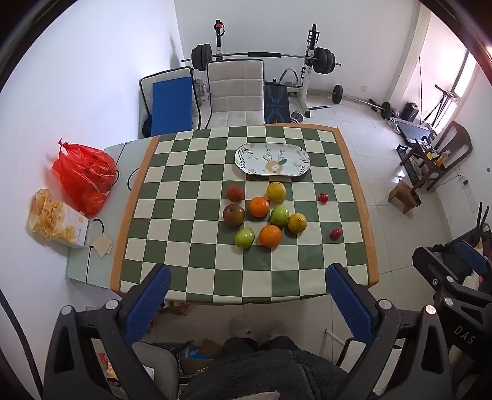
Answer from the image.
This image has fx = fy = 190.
### In this image, is the dark red apple narrower than 10 cm?
yes

### What is the longest measurement of the oval plate, in centimetres?
27.7

### Between the reddish fruit at pixel (235, 193) and the oval plate at pixel (246, 160), what's the distance, in centimetres?
17.2

### hey which is further back, the dark red apple or the oval plate
oval plate

### Let me know the depth of the checkered table. I need it in centimetres.
49.8

### Tell me the distance between the camera and the reddish fruit. I need it in centimetres.
56.6

